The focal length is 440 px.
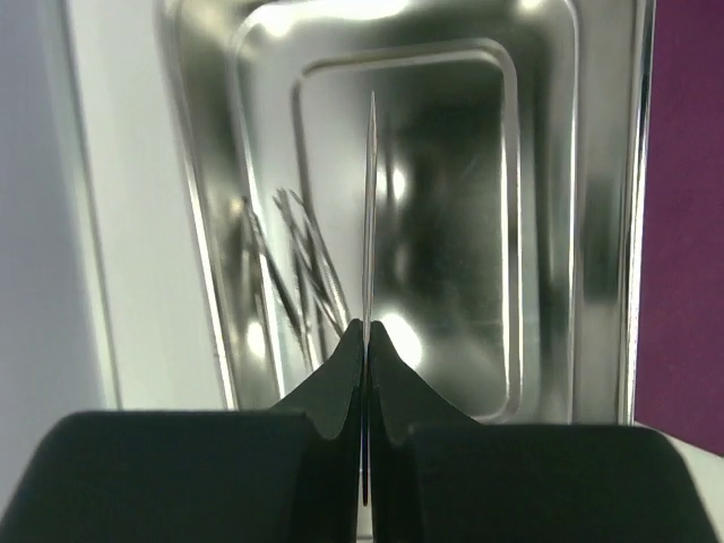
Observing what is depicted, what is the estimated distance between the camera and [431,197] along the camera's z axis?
7.72 inches

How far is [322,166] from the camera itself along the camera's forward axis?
198 millimetres

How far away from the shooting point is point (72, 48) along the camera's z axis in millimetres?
200

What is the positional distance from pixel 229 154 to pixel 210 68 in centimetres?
3.5

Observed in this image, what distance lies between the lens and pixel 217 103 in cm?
18.7

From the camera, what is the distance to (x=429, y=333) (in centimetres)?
21.0

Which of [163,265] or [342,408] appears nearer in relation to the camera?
[342,408]

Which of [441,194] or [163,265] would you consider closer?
[441,194]

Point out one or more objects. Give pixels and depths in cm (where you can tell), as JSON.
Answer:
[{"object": "tray", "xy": [204, 226]}, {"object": "thin metal instrument", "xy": [371, 194], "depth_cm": 19.6}]

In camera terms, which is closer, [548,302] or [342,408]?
[342,408]

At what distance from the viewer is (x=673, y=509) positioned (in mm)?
29

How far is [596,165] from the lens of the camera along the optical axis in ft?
0.605

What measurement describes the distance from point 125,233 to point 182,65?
9.0 cm

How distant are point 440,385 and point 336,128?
13.0 centimetres

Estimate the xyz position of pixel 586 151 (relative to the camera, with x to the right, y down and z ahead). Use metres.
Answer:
(0.091, -0.052, 0.184)

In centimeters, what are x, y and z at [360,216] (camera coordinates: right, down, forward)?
(-0.4, -2.6, 20.1)

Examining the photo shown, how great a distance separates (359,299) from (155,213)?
10.6cm

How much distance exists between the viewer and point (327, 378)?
0.096m
